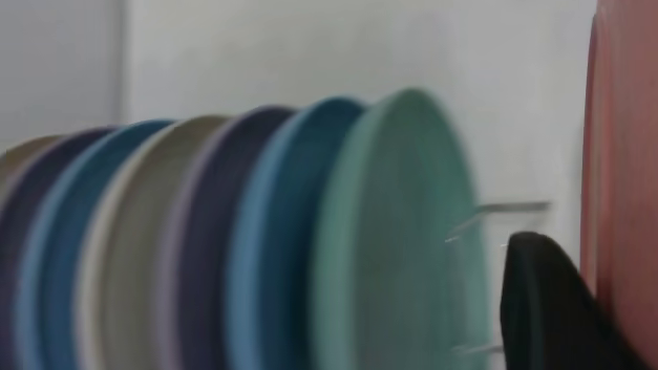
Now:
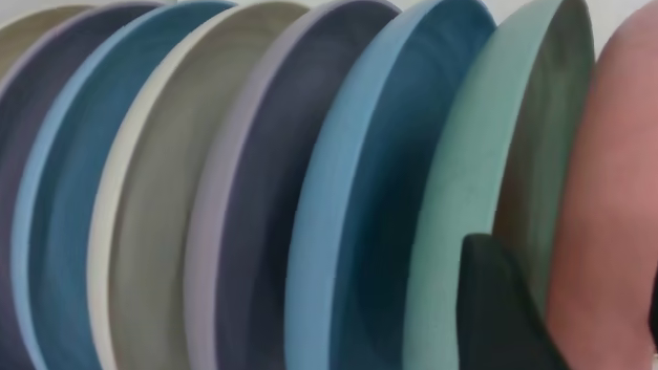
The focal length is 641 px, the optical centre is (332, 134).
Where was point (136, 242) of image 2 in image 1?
[115, 311]
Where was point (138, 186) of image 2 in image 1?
[111, 268]
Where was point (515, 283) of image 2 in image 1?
on the gripper
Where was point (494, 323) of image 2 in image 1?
on the gripper
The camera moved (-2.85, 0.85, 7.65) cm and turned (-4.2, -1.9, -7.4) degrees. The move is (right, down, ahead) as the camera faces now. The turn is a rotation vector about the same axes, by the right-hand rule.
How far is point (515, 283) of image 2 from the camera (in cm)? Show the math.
Match in image 1: it moves with the camera, so can't triangulate
Depth by eye ≈ 10.4 cm
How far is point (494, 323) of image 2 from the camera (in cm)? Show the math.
Match in image 1: it moves with the camera, so can't triangulate
Depth by eye ≈ 9.3 cm
